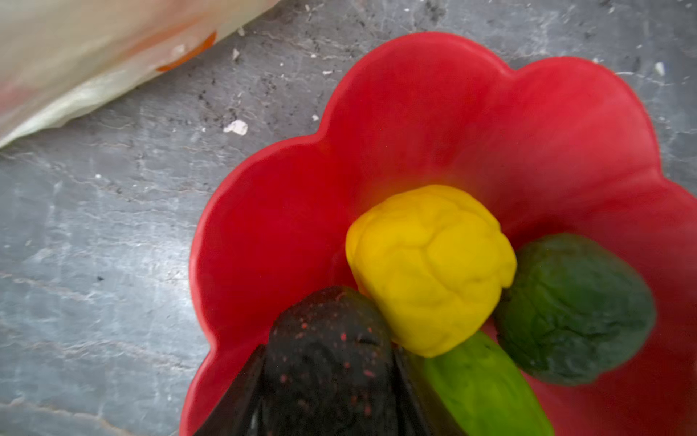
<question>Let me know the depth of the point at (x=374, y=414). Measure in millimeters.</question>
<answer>66 millimetres.</answer>
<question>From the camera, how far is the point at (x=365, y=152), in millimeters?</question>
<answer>118 millimetres.</answer>
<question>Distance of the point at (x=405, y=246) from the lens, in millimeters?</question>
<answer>92 millimetres.</answer>
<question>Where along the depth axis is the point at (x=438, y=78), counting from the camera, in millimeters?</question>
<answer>106 millimetres.</answer>
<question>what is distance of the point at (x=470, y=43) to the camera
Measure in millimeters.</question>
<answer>100 millimetres.</answer>
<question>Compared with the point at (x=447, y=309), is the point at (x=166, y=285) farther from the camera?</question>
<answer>Yes.</answer>
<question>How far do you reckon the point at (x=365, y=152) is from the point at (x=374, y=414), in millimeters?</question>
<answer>95 millimetres.</answer>
